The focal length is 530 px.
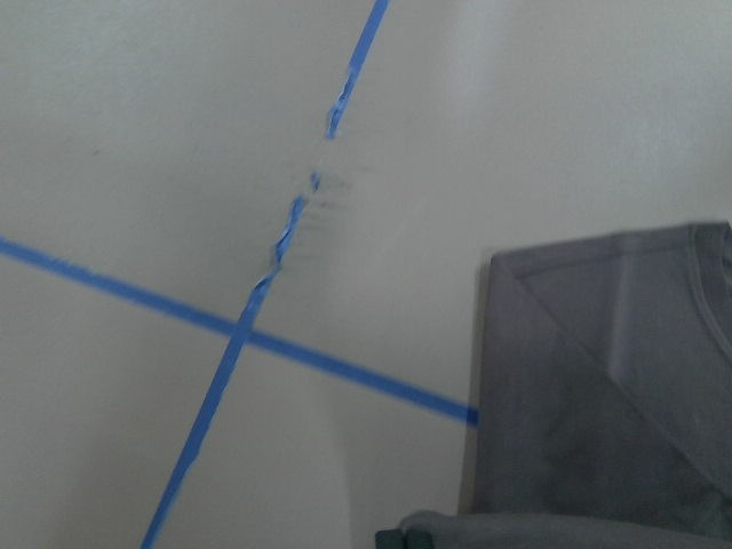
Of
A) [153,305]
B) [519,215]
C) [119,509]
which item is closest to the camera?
[119,509]

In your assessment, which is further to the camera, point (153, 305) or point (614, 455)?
point (153, 305)

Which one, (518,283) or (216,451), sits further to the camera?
(518,283)

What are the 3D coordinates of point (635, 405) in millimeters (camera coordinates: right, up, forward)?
(161, -77, 319)

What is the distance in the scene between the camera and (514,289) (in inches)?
13.45

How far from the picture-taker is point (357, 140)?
0.371m

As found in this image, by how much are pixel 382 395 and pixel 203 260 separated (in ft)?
0.470

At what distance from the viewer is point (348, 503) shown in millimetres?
302

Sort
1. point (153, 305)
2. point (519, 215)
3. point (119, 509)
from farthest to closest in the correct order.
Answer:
1. point (519, 215)
2. point (153, 305)
3. point (119, 509)

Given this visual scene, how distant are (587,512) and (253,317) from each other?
0.743 feet

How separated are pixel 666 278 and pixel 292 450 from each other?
25.9 cm

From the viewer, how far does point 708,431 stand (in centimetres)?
31.2

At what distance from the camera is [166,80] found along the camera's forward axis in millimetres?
383

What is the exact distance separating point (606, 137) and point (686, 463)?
0.715ft

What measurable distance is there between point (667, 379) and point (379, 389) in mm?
176

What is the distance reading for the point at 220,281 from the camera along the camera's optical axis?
0.339 meters

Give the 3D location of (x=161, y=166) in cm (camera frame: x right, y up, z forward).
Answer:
(-13.9, 7.6, 36.2)

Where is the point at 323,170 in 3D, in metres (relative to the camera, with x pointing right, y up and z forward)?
(-0.030, 0.073, 0.364)

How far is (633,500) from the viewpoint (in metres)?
0.302

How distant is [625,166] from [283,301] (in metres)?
0.251

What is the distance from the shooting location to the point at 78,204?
35.3 centimetres

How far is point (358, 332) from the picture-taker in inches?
13.05

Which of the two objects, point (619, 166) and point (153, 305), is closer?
point (153, 305)
